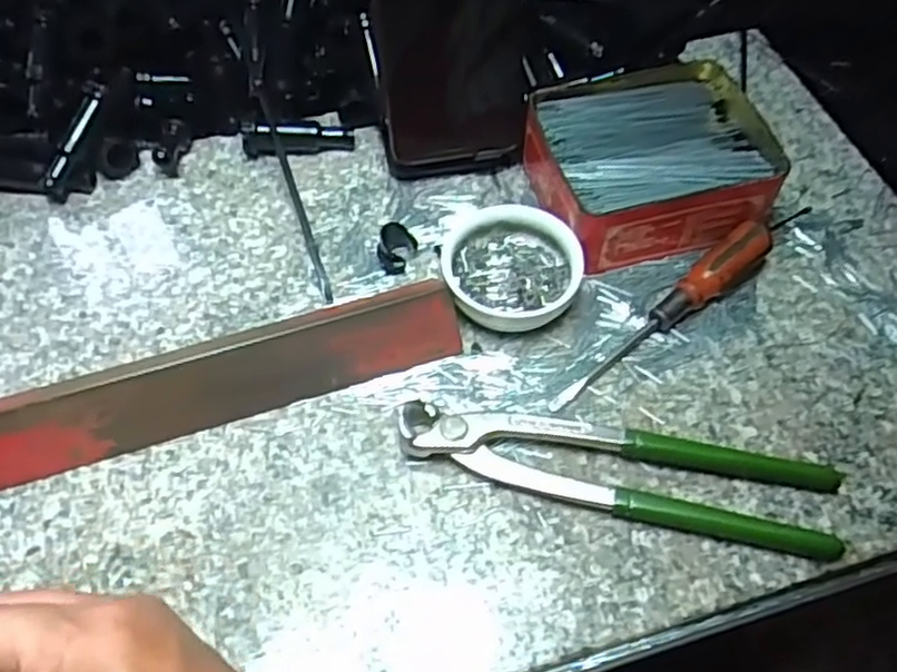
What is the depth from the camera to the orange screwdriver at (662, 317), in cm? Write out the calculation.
Edges: (550, 409), (770, 227)
True size across the view ≈ 14.6 cm
Size in pixels = √((770 − 550)² + (409 − 227)²) = 286 px
Focal length ≈ 780 px
Depth = focal length × true size ÷ size in pixels = 780 × 14.6 ÷ 286 = 39.8 cm
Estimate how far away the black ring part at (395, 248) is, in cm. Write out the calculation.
Edges: (395, 221), (395, 275)
True size across the view ≈ 2.9 cm
Size in pixels = 275 − 221 = 54 px
Depth = focal length × true size ÷ size in pixels = 780 × 2.9 ÷ 54 = 41.9 cm
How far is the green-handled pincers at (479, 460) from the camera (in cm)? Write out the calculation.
Edges: (400, 446), (844, 544)
True size across the view ≈ 21.2 cm
Size in pixels = √((844 − 400)² + (544 − 446)²) = 455 px
Depth = focal length × true size ÷ size in pixels = 780 × 21.2 ÷ 455 = 36.3 cm
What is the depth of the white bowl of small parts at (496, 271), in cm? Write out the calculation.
Edges: (440, 268), (585, 268)
True size across the view ≈ 7.7 cm
Size in pixels = 585 − 440 = 145 px
Depth = focal length × true size ÷ size in pixels = 780 × 7.7 ÷ 145 = 41.4 cm
